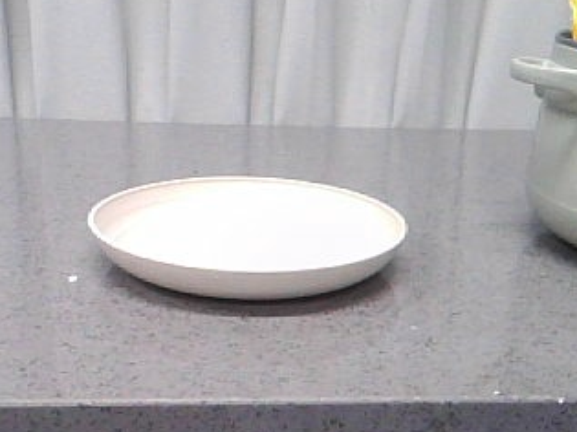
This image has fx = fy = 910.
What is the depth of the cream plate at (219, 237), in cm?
57.0
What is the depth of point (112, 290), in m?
0.53
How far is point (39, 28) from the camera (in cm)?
95.2
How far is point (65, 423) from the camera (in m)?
0.41
